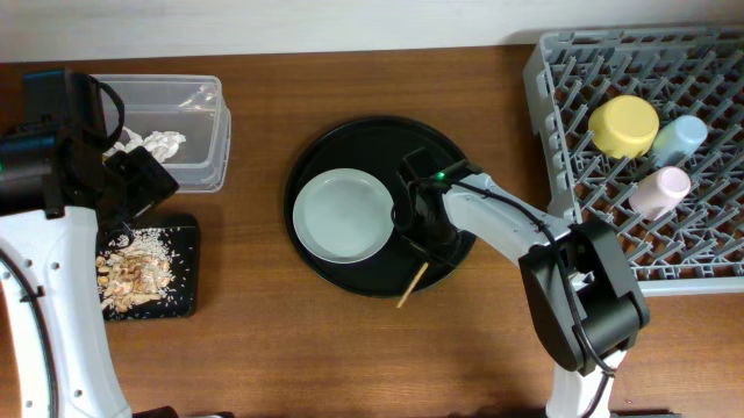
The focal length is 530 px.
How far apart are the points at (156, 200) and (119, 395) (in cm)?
23.0
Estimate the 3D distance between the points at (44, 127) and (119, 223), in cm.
18.1
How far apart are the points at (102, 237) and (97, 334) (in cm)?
18.0
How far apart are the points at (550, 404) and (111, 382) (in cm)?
51.3
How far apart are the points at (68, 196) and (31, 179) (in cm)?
2.6
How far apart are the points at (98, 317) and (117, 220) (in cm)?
16.0
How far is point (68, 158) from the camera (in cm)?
39.5
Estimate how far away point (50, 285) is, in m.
0.378
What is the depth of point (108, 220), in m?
0.524
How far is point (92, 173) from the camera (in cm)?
42.1
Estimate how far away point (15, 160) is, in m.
0.381
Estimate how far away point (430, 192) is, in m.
0.690
